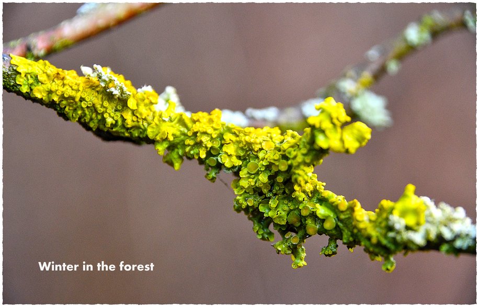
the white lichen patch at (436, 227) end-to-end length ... 0.015 metres
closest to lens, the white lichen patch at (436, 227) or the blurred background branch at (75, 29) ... the white lichen patch
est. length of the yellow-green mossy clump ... 0.102 metres
